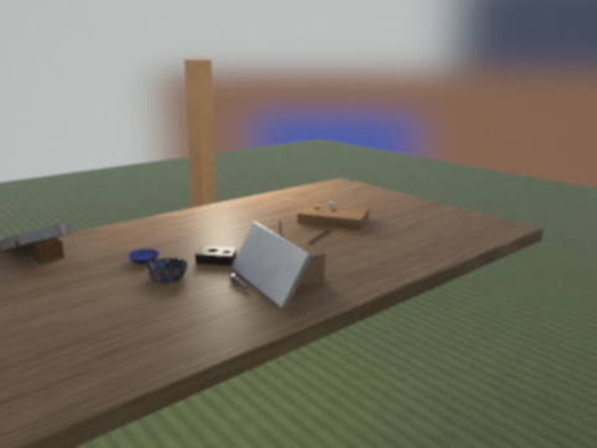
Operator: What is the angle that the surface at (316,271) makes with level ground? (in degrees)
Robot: 90°.
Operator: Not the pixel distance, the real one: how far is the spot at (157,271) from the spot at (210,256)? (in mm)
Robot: 94 mm.
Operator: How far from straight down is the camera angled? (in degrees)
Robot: 72°.
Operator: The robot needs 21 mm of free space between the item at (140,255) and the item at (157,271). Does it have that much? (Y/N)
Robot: Y.
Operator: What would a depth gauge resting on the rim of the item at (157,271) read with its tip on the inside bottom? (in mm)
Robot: 15 mm.
